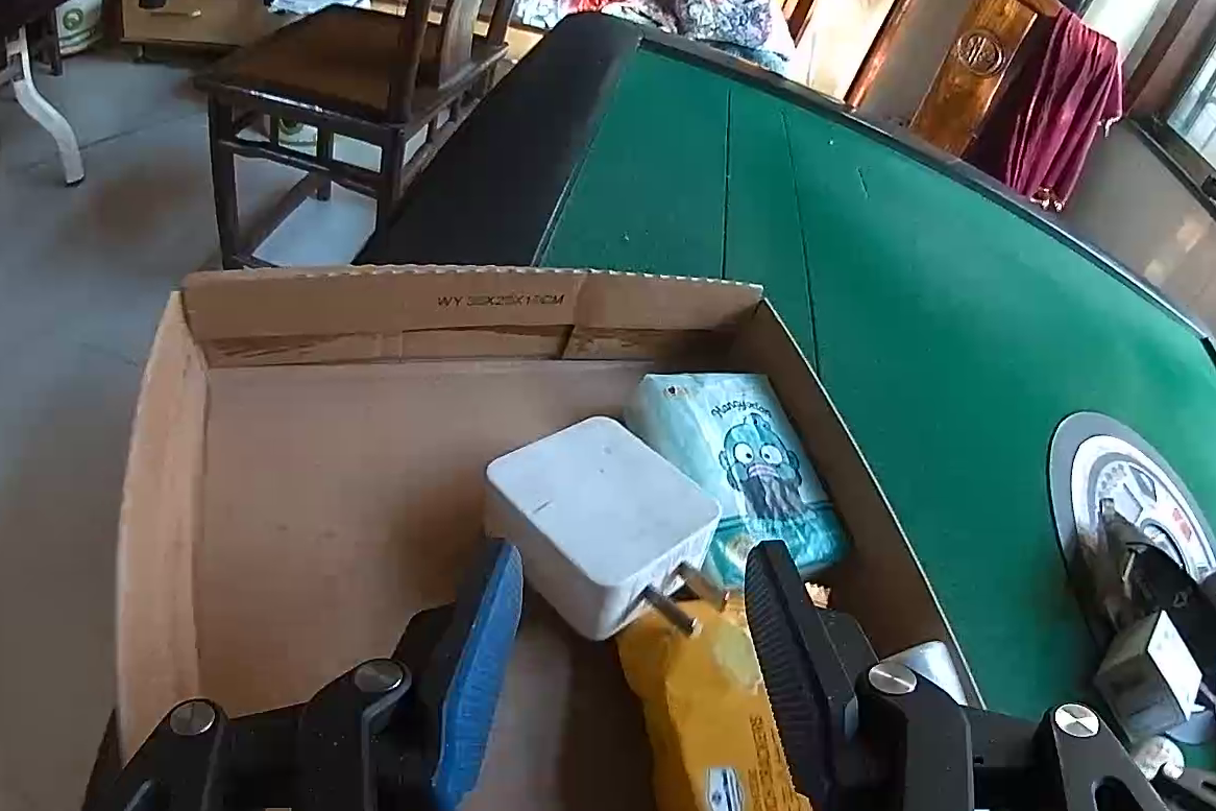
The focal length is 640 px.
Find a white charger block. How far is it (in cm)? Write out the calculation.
Location: (600, 517)
Edge pixels: (540, 439), (660, 589)
Apparent size = √((660 − 540)² + (589 − 439)²) = 192 px
Actual size ≈ 5.0 cm
Distance = focal length × actual size / apparent size = 640 × 5.0 / 192 = 16.7 cm
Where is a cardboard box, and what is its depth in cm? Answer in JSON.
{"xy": [322, 423], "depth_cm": 17.7}
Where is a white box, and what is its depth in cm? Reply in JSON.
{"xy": [1150, 677], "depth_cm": 19.4}
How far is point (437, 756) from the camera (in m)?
0.068
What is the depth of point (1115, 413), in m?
0.370
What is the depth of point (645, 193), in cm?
33.7
